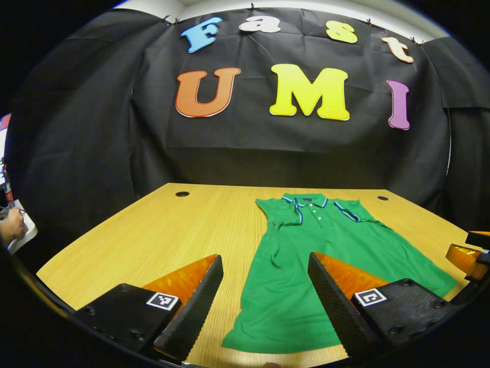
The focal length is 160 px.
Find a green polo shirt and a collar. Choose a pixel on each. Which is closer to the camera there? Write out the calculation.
Green polo shirt: at (315, 223), depth ≈ 40.5 cm
Collar: at (317, 198), depth ≈ 55.5 cm
Depths: 40.5 < 55.5
Closer to the camera: green polo shirt
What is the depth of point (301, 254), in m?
0.286
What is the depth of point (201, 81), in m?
0.578
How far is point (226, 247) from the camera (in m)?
0.302
